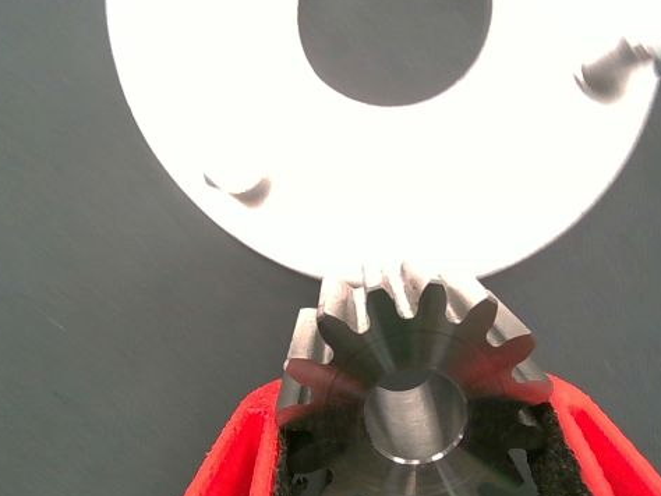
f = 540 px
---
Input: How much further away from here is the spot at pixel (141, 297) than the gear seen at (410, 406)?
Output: 5.4 cm
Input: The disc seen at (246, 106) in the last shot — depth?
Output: 13.7 cm
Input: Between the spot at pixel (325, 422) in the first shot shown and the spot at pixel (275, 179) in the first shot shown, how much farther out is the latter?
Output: 6.0 cm
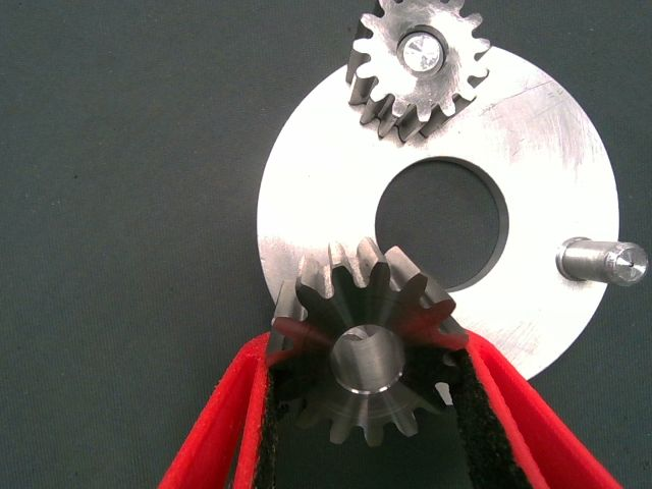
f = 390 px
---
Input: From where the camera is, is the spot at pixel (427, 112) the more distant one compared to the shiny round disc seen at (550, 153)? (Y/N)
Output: N
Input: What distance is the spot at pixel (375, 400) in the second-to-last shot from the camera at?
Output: 8.8 cm
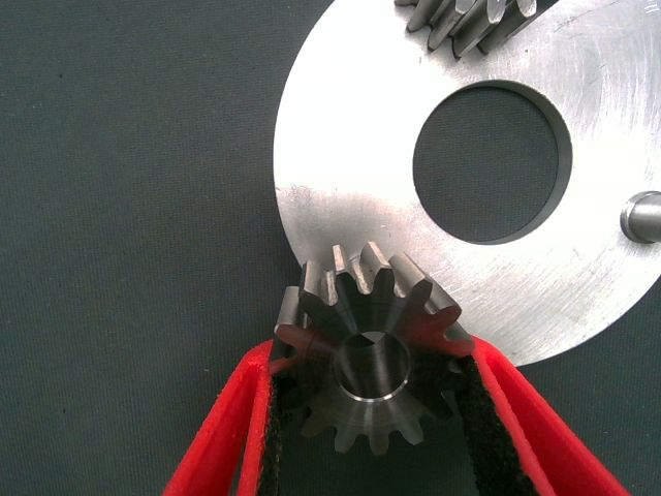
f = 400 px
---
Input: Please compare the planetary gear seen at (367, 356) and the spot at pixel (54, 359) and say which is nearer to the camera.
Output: the planetary gear seen at (367, 356)
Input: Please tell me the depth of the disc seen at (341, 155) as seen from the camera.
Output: 12.4 cm
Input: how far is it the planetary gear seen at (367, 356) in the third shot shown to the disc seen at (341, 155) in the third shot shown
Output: 6.4 cm
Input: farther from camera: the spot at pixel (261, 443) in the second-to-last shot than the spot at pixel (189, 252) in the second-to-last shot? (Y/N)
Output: N
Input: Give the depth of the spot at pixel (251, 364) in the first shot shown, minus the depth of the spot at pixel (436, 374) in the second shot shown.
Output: 6.2 cm
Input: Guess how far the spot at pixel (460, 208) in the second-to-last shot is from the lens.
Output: 15.2 cm
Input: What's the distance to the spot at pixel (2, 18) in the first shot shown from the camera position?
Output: 13.9 cm
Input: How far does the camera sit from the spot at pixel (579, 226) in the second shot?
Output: 15.0 cm
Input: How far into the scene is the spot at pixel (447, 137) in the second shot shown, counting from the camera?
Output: 14.6 cm
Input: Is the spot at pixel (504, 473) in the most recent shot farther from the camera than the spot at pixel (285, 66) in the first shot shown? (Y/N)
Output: N
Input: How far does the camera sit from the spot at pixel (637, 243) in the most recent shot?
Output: 12.9 cm
